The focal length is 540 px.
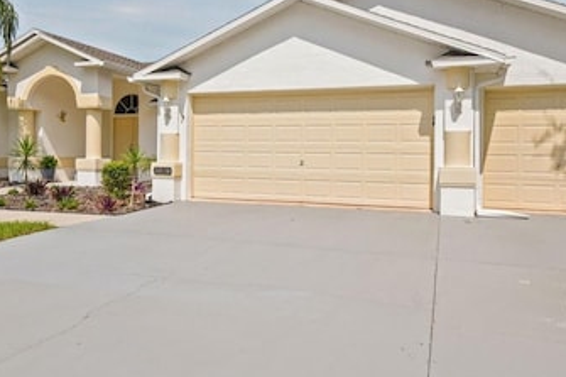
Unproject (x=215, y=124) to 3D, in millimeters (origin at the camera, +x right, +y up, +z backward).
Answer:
(-1623, 1549, -12893)

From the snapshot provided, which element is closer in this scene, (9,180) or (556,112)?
(556,112)

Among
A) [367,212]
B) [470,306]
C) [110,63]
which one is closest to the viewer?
[470,306]

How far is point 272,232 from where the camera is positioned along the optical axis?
880cm

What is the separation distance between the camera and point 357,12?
11.0 meters

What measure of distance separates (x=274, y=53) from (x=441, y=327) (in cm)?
873

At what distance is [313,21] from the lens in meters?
11.8

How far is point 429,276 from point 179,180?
316 inches

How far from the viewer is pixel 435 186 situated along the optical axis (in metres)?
11.2

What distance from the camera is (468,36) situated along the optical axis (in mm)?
12364

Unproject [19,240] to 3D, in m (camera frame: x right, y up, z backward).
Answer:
(-3.99, -0.78, -8.14)

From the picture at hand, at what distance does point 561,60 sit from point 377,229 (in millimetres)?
5630

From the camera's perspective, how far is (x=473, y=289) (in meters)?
5.65

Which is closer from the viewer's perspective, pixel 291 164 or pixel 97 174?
pixel 291 164

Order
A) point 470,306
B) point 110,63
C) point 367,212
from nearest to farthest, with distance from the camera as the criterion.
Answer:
point 470,306
point 367,212
point 110,63

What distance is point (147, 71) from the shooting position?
12736 millimetres

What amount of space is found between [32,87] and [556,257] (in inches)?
646

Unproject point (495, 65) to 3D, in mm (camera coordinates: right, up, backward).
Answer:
(4012, 2346, -10353)

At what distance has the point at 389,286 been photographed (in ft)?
18.8

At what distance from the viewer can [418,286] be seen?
5.73 metres

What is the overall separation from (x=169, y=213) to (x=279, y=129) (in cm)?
321

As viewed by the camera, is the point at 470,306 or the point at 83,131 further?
the point at 83,131

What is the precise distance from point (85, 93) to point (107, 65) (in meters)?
1.21
